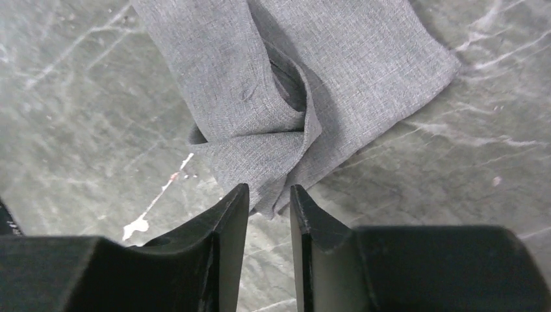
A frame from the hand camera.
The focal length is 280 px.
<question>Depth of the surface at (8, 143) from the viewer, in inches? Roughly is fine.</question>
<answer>12 inches</answer>
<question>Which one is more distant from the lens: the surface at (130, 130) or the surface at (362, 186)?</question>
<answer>the surface at (130, 130)</answer>
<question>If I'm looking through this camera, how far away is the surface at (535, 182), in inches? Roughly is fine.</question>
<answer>6 inches</answer>
